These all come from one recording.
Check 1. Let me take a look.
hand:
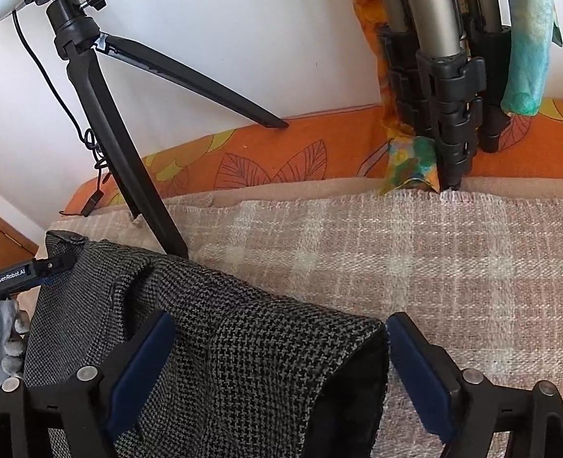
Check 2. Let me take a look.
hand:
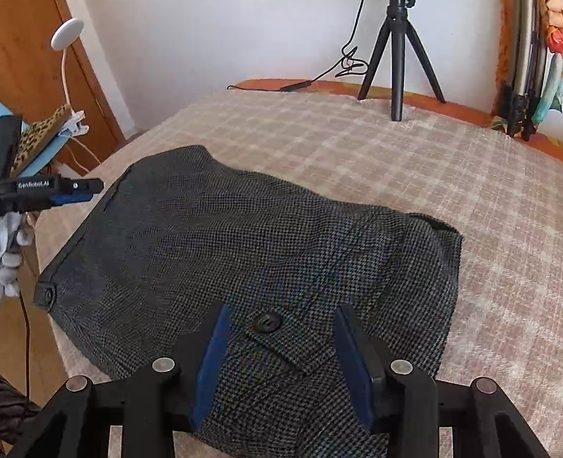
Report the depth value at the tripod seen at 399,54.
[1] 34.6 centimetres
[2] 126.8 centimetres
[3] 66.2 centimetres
1
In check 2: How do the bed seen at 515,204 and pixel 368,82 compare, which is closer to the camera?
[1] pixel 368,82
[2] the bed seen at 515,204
2
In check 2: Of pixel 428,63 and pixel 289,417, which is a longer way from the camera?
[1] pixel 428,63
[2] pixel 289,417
1
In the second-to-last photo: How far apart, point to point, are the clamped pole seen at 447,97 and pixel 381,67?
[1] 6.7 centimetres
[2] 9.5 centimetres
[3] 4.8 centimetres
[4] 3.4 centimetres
1
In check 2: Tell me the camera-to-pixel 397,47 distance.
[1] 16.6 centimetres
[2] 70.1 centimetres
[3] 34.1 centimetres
3
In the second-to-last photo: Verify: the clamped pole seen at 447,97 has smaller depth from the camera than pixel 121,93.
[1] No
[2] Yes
2
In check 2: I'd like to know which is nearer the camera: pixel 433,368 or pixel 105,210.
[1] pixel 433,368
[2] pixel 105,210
1
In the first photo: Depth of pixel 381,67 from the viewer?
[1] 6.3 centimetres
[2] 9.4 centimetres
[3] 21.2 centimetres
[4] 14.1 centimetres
4
